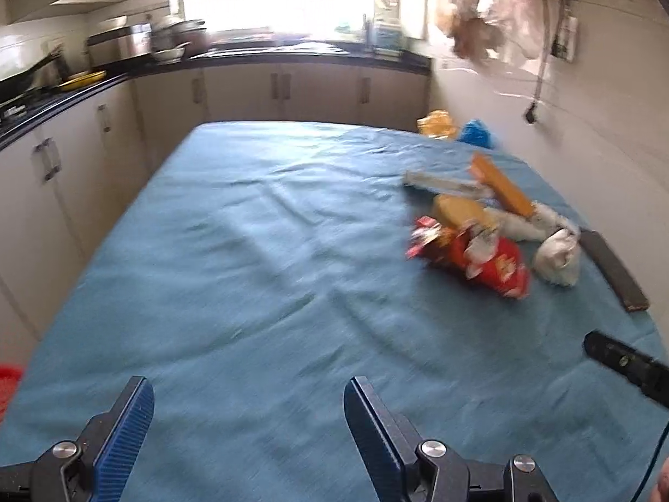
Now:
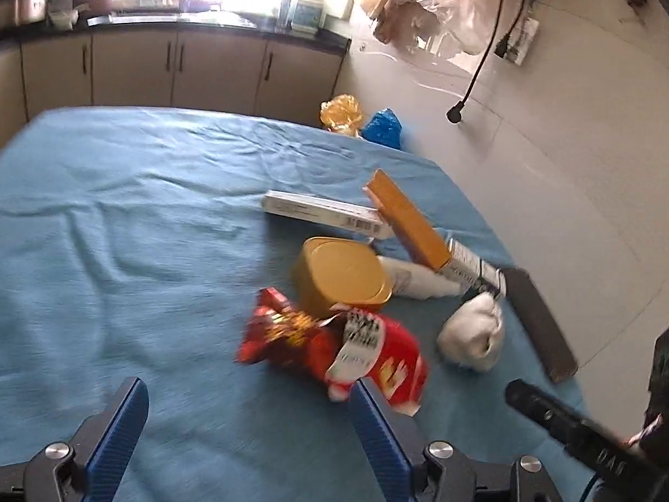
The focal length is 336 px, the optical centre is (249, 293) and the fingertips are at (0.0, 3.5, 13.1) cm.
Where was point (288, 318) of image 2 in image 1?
[436, 230]
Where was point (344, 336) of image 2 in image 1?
[472, 234]
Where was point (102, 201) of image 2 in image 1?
[285, 178]
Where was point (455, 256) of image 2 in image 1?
[539, 210]
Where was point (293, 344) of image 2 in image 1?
[442, 244]
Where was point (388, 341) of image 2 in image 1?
[501, 244]
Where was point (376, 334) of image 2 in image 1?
[493, 236]
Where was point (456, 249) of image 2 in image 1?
[539, 206]
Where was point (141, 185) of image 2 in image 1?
[310, 169]
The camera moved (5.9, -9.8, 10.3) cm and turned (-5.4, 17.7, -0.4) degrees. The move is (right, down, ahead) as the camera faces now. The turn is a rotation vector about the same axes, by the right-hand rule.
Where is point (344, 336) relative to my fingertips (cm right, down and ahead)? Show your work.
Same point in image 1: (472, 234)
Lens distortion: too large to triangulate
Depth by eye ≈ 18.3 cm
Right of the camera ≈ 5.3 cm
Down from the camera ≈ 2.5 cm
Offset = (right, down, depth) - fingertips = (5.3, 2.5, 18.3) - (0.0, 3.5, 13.1) = (5.3, -1.0, 5.2) cm
Would closing now pinch that exact spot? no
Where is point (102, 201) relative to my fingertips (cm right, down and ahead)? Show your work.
Same point in image 1: (285, 178)
Lens distortion: too large to triangulate
Depth by eye ≈ 28.2 cm
Right of the camera ≈ -13.6 cm
Down from the camera ≈ -8.5 cm
Offset = (right, down, depth) - fingertips = (-13.6, -8.5, 28.2) - (0.0, 3.5, 13.1) = (-13.6, -12.0, 15.1) cm
Would closing now pinch that exact spot? no
